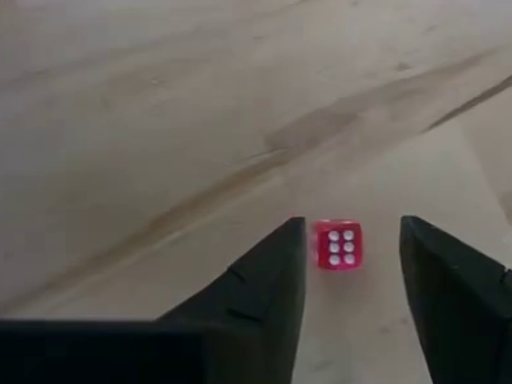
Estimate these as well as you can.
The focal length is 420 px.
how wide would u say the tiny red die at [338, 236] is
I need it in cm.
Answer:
Approximately 1.4 cm.
